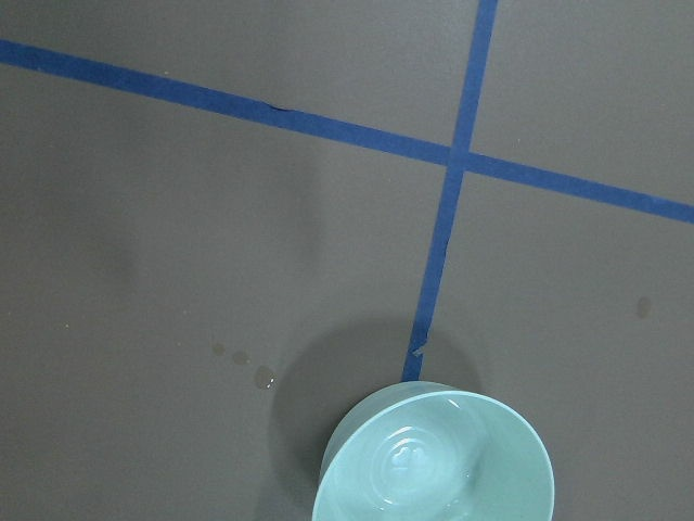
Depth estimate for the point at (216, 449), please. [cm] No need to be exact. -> 26 cm.
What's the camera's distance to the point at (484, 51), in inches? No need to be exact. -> 10 in.
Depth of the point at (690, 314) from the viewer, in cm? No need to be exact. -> 30 cm.
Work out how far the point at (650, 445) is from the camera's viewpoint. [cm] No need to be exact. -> 31 cm.
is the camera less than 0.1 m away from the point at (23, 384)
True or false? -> False.
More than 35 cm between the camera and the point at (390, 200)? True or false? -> False.
